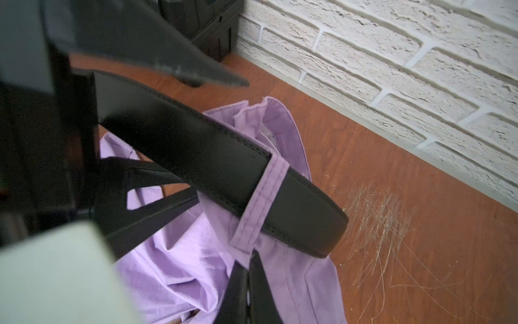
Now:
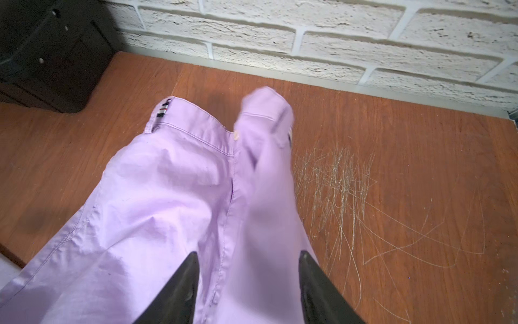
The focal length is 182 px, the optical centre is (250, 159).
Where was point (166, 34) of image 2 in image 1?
[275, 54]
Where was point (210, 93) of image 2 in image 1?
[296, 110]
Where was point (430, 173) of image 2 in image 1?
[461, 241]
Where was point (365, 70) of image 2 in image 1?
[425, 139]
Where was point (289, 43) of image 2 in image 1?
[371, 96]
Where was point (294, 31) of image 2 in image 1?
[380, 89]
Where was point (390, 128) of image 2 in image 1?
[435, 192]
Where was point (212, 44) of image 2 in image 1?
[306, 74]
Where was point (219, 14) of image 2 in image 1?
[327, 57]
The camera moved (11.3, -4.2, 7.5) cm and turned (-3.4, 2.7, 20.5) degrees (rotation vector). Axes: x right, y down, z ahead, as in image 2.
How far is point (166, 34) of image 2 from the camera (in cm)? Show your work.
Same point in image 1: (275, 54)
Lens distortion: small, but non-square pixels can throw off triangulation
Depth: about 35.1 cm
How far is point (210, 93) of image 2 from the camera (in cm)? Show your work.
Same point in image 1: (296, 110)
Lens distortion: small
With the camera's turn undone = (296, 110) rotated by (3.4, -2.7, -20.5) degrees = (266, 87)
Shift in x = 266 - 210 = 56 px
Pixels from centre = 266 - 250 = 16 px
Depth = (focal length * move right - pixels from centre * move ahead) / shift = (182 * 11.3 - 16 * 7.5) / 56 = (2056.6 - 120) / 56 = 1936.6 / 56 = 34.6 cm
